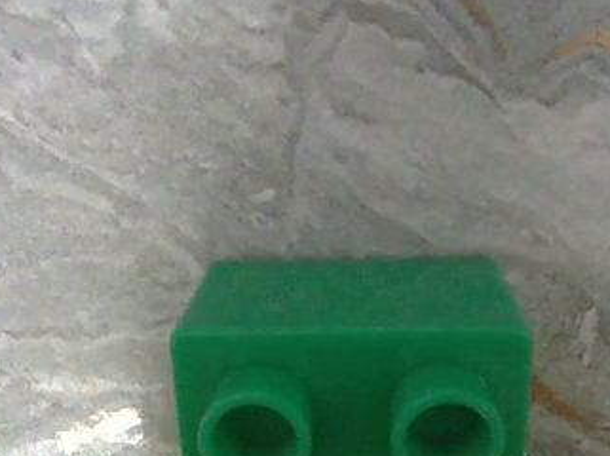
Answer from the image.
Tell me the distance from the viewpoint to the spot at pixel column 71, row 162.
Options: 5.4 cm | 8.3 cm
8.3 cm
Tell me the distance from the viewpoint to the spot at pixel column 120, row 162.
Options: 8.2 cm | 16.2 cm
8.2 cm
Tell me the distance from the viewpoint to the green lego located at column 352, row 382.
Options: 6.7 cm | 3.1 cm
6.7 cm
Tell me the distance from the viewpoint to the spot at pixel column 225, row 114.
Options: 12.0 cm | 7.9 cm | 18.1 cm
7.9 cm
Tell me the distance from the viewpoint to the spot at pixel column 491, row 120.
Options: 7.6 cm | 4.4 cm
7.6 cm
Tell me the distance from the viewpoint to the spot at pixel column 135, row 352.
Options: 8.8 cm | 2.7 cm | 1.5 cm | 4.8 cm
8.8 cm
